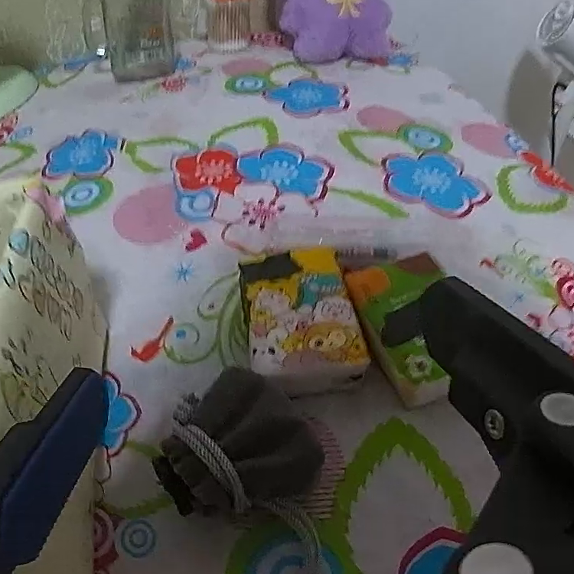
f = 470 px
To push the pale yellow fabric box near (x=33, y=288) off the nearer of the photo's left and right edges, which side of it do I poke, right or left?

right

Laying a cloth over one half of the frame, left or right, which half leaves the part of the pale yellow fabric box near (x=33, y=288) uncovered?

right

